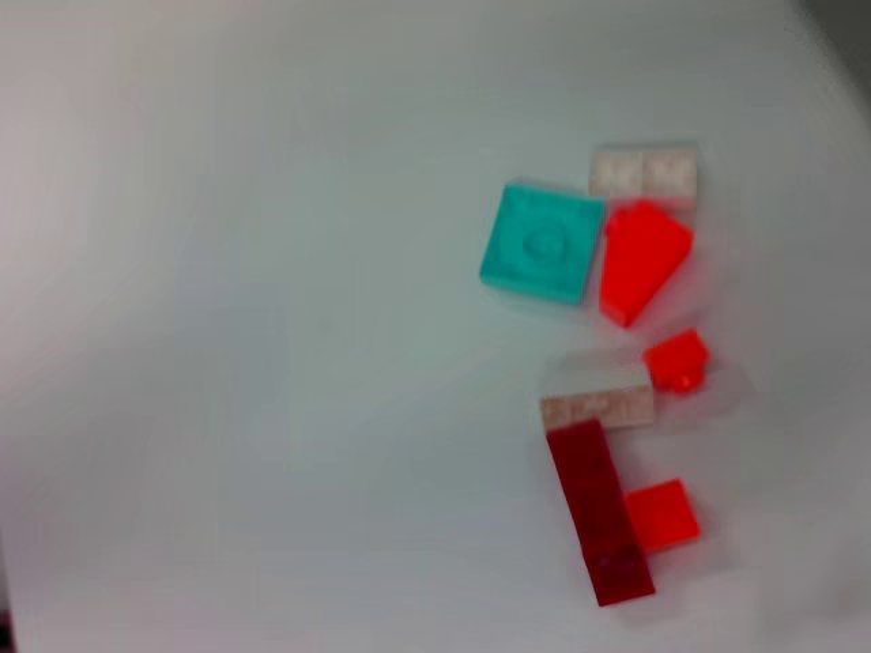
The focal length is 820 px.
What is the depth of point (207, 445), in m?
0.259
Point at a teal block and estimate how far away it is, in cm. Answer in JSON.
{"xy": [543, 244], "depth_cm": 24.7}
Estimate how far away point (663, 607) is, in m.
0.220
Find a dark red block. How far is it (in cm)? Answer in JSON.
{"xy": [599, 510], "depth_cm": 22.0}
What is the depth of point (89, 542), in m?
0.258
